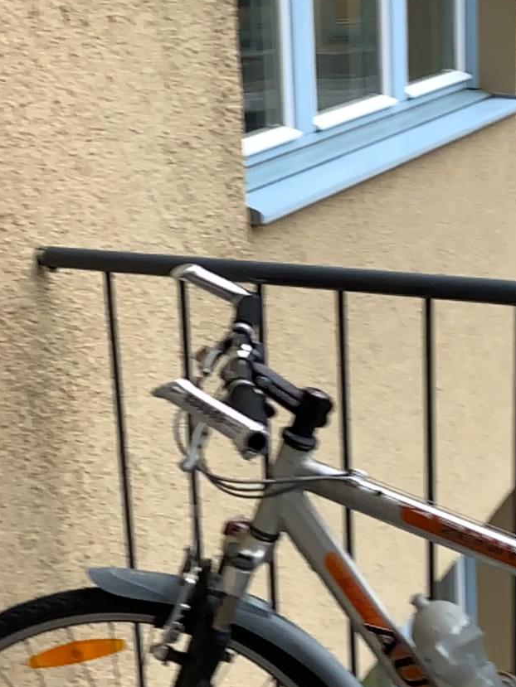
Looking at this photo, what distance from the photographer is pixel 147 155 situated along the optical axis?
2316 millimetres

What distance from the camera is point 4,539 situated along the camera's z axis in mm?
2046

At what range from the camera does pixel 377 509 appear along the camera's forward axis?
5.33ft

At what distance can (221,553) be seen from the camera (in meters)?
1.75

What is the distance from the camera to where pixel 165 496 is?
242 centimetres

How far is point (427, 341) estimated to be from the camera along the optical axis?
2.61 m

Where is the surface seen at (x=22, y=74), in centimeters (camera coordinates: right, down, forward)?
(-36, -41, 198)

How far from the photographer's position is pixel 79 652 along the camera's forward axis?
1.76m

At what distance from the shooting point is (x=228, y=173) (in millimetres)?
2585

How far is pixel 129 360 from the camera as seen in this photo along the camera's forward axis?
2.41 metres
